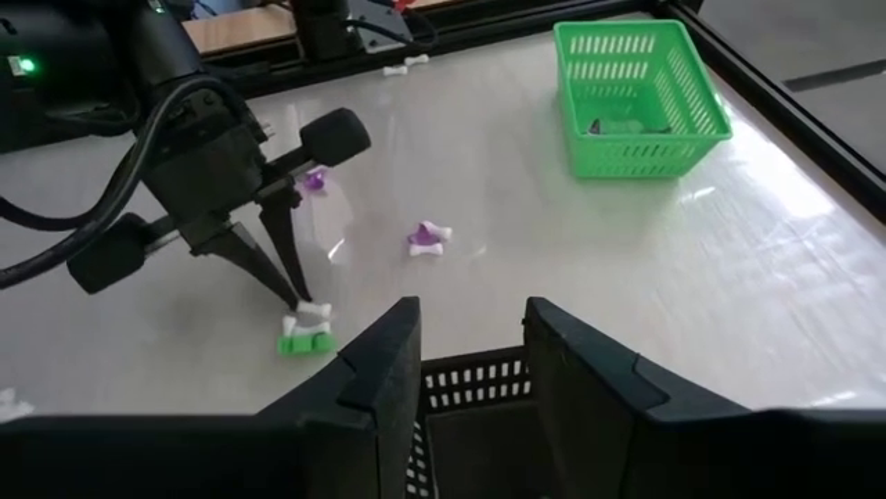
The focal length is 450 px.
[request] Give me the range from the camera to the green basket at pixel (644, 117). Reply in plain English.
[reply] 41.3cm or so.
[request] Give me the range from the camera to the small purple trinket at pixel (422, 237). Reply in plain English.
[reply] 34.0cm or so.
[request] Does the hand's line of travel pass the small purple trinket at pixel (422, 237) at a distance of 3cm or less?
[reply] no
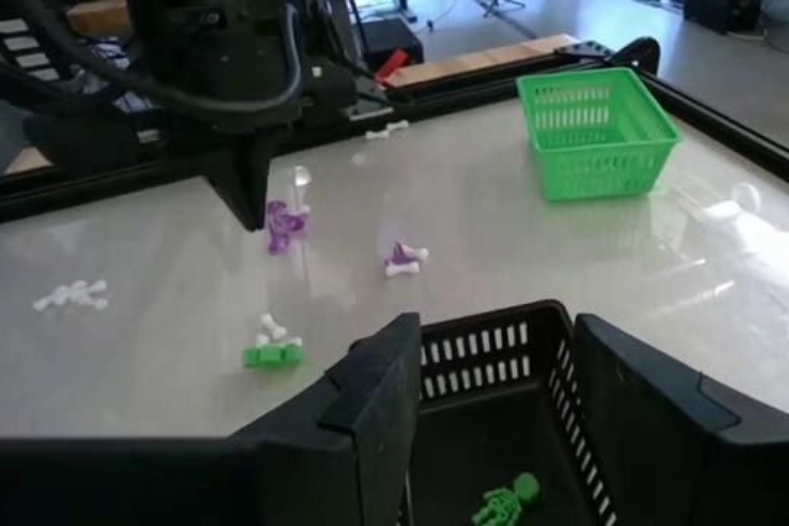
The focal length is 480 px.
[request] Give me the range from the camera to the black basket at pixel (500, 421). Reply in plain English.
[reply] 25.5cm or so.
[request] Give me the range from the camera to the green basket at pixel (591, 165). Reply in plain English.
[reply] 37.4cm or so.
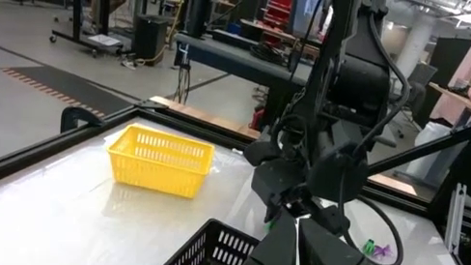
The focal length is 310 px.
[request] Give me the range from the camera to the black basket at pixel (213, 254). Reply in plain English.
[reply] 39.8cm or so.
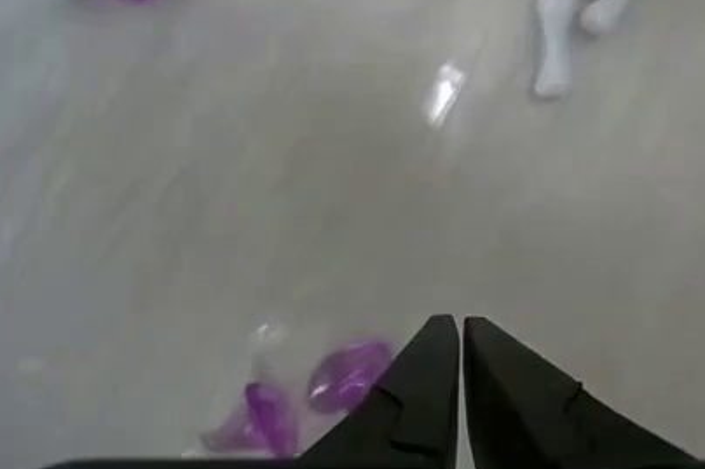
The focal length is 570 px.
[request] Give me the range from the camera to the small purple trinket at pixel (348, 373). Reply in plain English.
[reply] 14.6cm or so.
